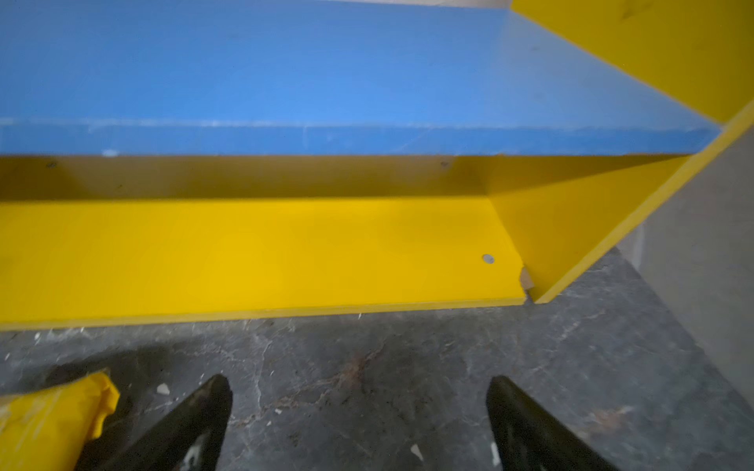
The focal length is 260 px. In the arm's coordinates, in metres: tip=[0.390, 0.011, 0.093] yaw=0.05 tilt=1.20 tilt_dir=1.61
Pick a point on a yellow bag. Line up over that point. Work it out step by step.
Yellow bag: at (51, 420)
Going straight down, the gripper lands at: (352, 429)
Gap right in the picture ≈ -0.133 m
Gap up in the picture ≈ -0.004 m
Picture right, in the arm's axes = (cos(yaw), sin(yaw)) = (cos(0.05), sin(0.05)) = (0.999, 0.050)
Picture up, in the arm's axes = (-sin(yaw), cos(yaw)) = (-0.050, 0.999)
Move = gap right × picture right + gap up × picture up = -0.133 × (0.999, 0.050) + (-0.004) × (-0.050, 0.999) = (-0.133, -0.011) m
New position = tip + move = (0.390, 0.011) + (-0.133, -0.011) = (0.257, 0.000) m
Length of the move = √((-0.133)² + (-0.011)²) = 0.133 m
Lined up before moving (within 0.02 m)? 0.133 ≥ 0.02, so no
